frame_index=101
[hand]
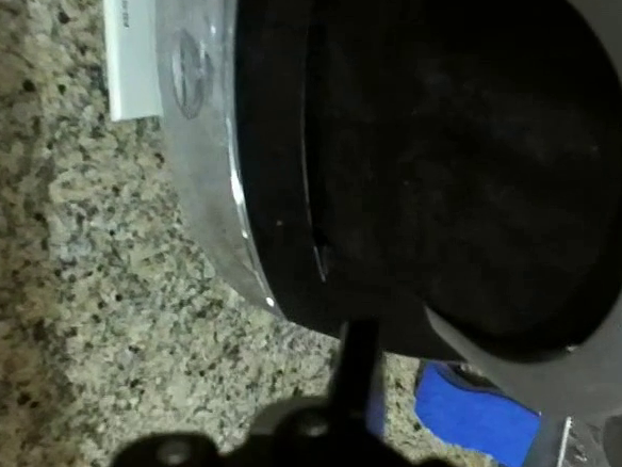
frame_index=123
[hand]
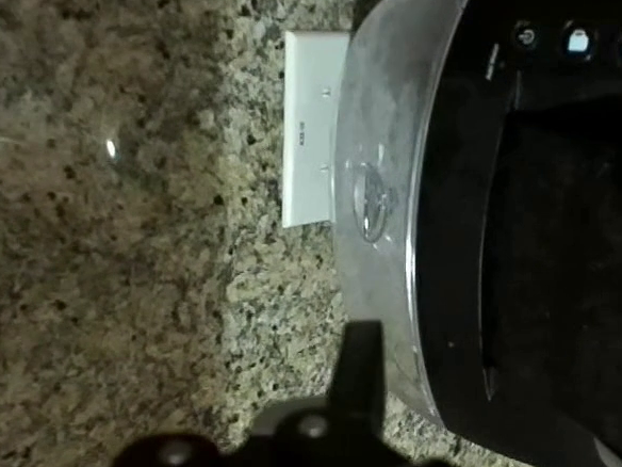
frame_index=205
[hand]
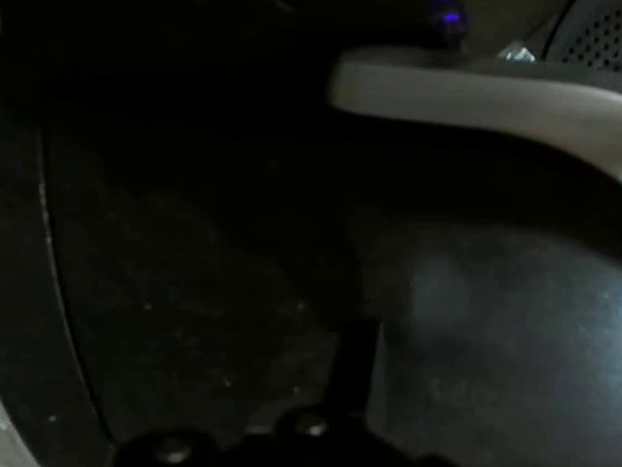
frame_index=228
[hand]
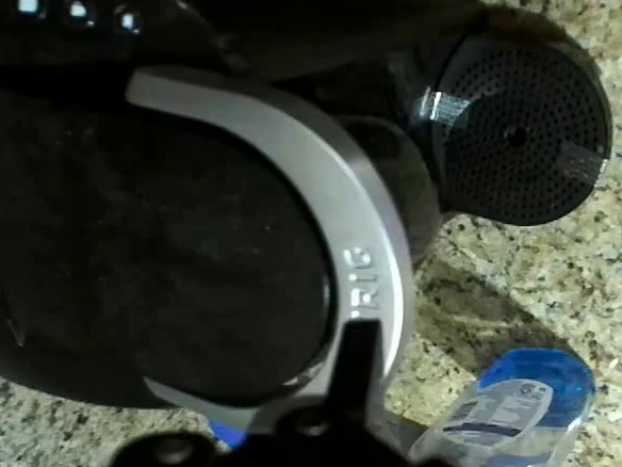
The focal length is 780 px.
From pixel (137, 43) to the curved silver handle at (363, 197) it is 11.2 centimetres.
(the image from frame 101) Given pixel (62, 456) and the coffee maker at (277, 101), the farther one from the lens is pixel (62, 456).
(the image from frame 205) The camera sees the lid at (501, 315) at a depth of 16.0 centimetres.
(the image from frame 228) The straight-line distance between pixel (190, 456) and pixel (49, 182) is 22.1 centimetres.
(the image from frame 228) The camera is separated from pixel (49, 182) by 31.0 centimetres.
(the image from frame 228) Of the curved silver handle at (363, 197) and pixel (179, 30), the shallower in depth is the curved silver handle at (363, 197).
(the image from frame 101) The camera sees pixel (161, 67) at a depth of 37.6 centimetres.
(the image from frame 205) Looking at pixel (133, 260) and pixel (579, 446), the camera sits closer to pixel (579, 446).
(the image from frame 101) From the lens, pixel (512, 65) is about 21.9 centimetres away.
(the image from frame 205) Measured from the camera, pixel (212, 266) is 18.8 centimetres away.
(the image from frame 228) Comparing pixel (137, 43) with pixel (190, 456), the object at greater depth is pixel (137, 43).
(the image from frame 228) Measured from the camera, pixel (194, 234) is 27.9 centimetres away.
